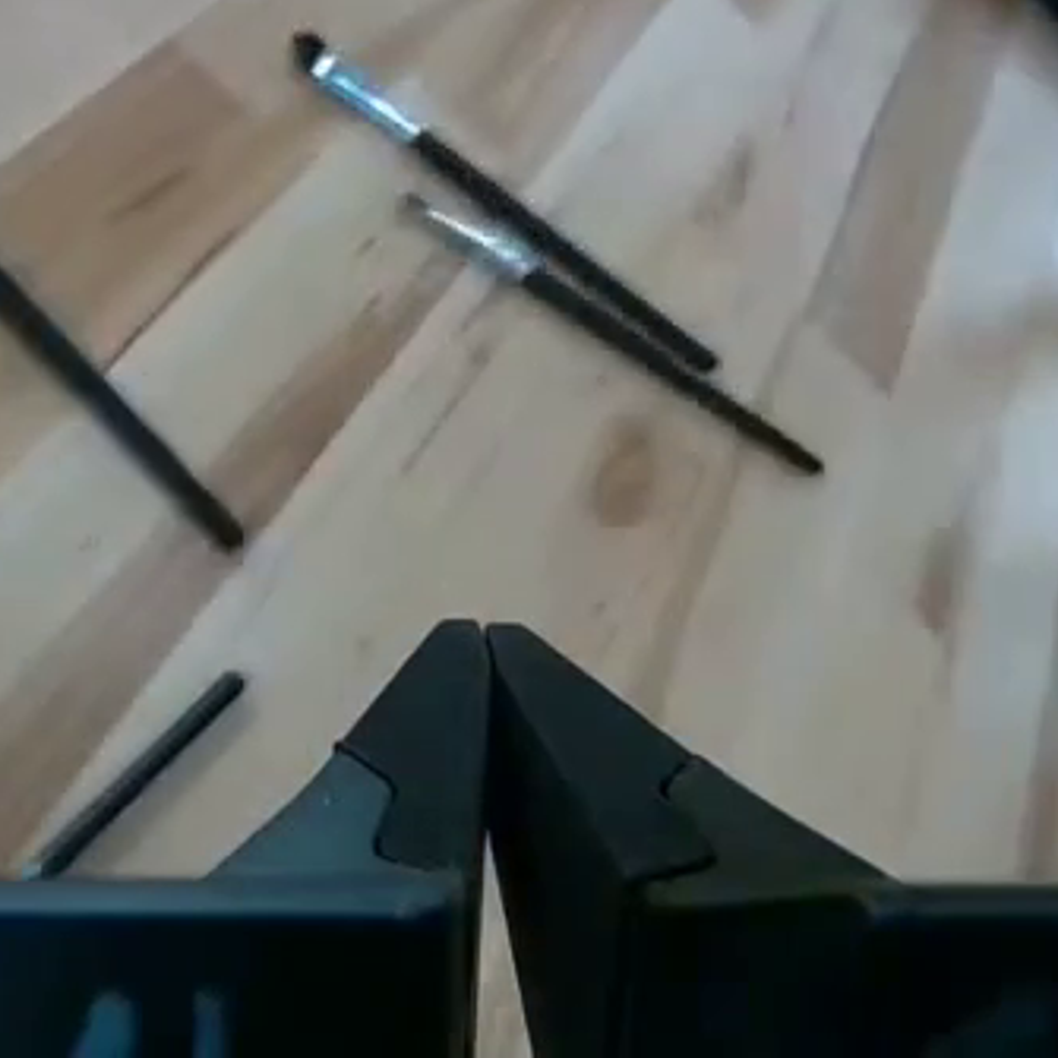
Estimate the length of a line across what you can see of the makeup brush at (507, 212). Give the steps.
Real size ≈ 13.9 cm
Edge pixels: (294, 42), (706, 371)
Size in pixels = sqrt((706 - 294)^2 + (371 - 42)^2) = 527 px
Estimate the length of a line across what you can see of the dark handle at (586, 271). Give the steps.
Real size ≈ 10.2 cm
Edge pixels: (416, 139), (710, 367)
Size in pixels = sqrt((710 - 416)^2 + (367 - 139)^2) = 372 px
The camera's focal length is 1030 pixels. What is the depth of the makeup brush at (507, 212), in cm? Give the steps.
Distance from the camera = focal length * real size / size in pixels = 1030 * 13.9 / 527 = 27.2 cm
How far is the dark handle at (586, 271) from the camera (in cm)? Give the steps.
Distance from the camera = focal length * real size / size in pixels = 1030 * 10.2 / 372 = 28.2 cm
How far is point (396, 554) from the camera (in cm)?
22.0
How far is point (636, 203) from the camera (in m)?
0.296
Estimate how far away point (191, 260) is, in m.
0.220
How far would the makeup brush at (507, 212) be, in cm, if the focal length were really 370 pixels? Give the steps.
Distance from the camera = focal length * real size / size in pixels = 370 * 13.9 / 527 = 9.8 cm
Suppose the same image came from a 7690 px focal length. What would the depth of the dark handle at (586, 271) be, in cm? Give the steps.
Distance from the camera = focal length * real size / size in pixels = 7690 * 10.2 / 372 = 210.9 cm
